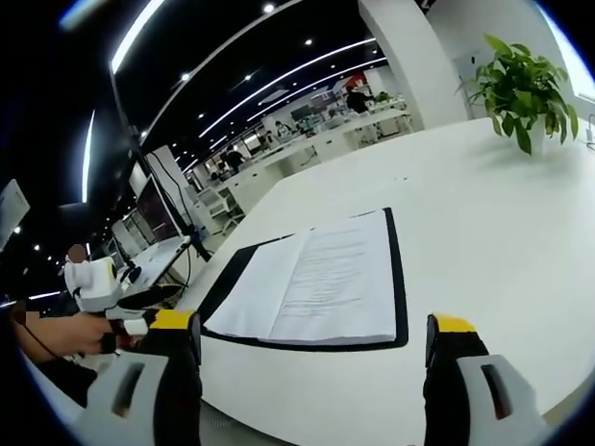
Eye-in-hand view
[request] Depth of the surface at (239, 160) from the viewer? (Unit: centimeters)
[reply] About 463.7 centimetres.
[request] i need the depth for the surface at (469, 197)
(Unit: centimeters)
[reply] Roughly 30.8 centimetres.
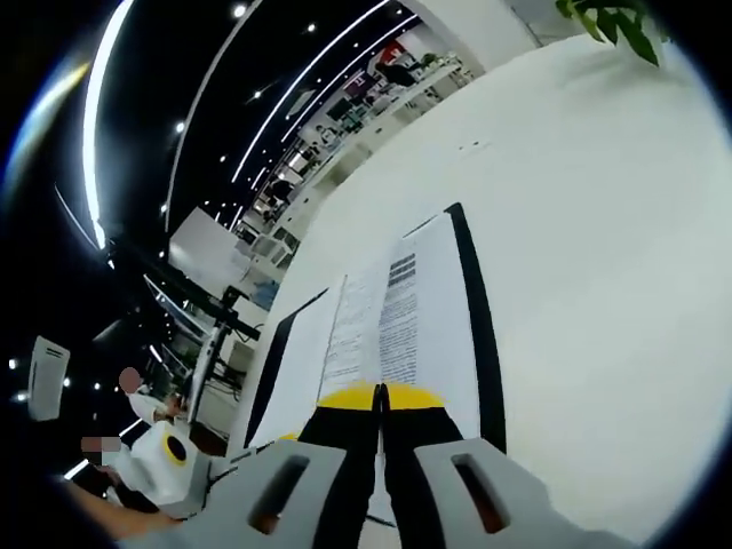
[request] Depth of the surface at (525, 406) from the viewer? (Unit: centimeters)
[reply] About 11.0 centimetres.
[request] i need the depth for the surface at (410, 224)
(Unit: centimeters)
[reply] Roughly 34.0 centimetres.
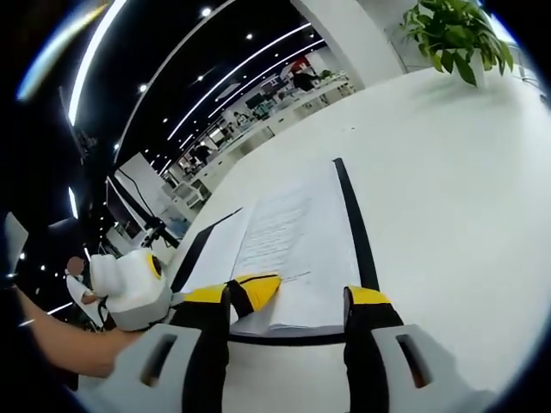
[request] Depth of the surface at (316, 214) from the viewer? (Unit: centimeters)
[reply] About 25.1 centimetres.
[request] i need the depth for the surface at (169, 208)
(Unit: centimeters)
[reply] Roughly 357.9 centimetres.
